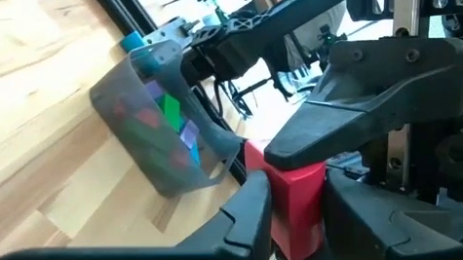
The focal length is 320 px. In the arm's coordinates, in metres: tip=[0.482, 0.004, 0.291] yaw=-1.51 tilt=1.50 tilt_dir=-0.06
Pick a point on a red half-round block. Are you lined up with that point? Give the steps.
Red half-round block: pixel (298, 183)
Spot straight below the gripper: (295, 187)
Gap right in the image ≈ -0.010 m
Gap up in the image ≈ -0.013 m
Image right, in the arm's axes = (cos(yaw), sin(yaw)) = (cos(-1.51), sin(-1.51)) = (0.061, -0.998)
Image up, in the arm's axes = (-sin(yaw), cos(yaw)) = (0.998, 0.061)
Move = gap right × image right + gap up × image up = -0.010 × (0.061, -0.998) + (-0.013) × (0.998, 0.061) = (-0.014, 0.009) m
Goal = tip + move = (0.482, 0.004) + (-0.014, 0.009) = (0.468, 0.013) m
Length of the move = √((-0.014)² + 0.009²) = 0.017 m
Lined up (within 0.02 m)? 0.017 < 0.02, so yes
